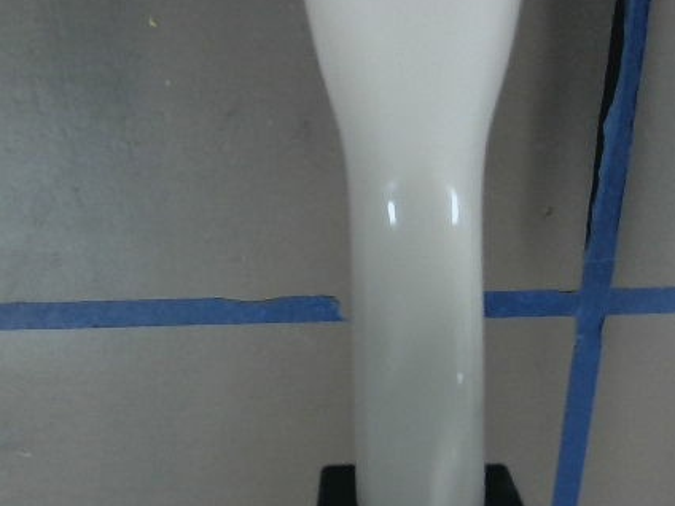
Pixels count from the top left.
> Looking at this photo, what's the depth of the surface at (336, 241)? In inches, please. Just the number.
9.1
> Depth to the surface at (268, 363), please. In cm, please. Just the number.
25.2
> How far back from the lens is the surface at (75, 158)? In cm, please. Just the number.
22.1
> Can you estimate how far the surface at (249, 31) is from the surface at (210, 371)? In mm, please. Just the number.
114
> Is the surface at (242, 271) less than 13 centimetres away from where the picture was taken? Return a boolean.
false
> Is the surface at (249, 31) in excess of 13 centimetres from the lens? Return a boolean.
true
